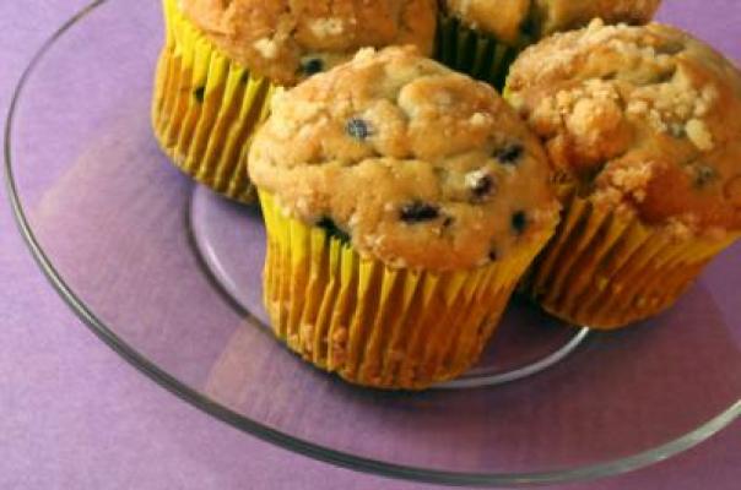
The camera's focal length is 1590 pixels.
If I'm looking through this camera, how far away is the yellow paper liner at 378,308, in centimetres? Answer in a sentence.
The estimated depth of the yellow paper liner at 378,308 from the camera is 36.7 centimetres.
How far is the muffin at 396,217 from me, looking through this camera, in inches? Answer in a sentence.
Looking through the camera, the muffin at 396,217 is about 13.9 inches away.
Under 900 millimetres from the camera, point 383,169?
Yes
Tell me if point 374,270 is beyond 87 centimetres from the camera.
No
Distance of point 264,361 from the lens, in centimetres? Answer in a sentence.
The estimated depth of point 264,361 from the camera is 38.6 centimetres.
